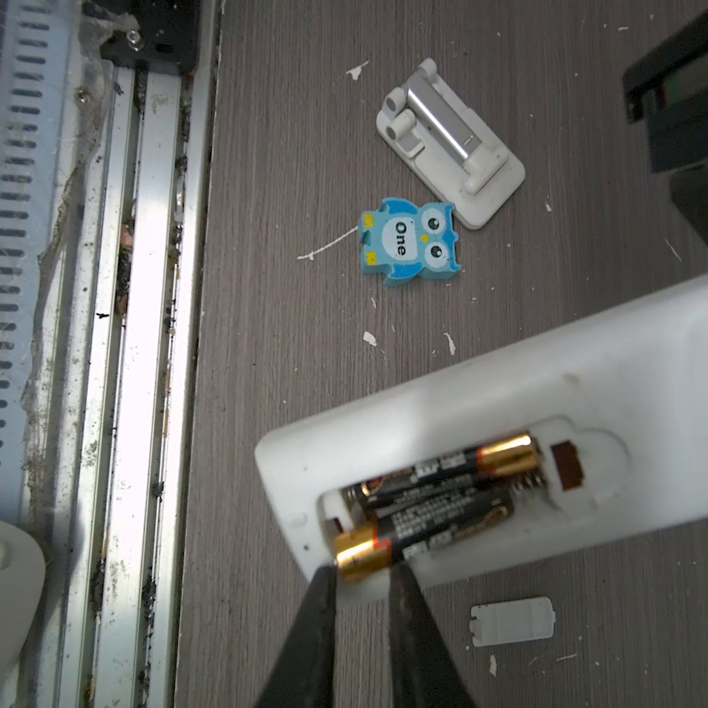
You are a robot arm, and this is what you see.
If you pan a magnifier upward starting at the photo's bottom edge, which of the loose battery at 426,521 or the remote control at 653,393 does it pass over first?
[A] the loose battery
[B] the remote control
A
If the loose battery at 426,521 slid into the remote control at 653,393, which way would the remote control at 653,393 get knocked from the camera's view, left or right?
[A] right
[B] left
A
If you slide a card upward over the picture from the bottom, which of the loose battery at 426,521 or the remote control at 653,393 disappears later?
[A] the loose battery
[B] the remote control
B
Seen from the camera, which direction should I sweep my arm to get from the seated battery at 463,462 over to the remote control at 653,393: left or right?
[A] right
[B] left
A
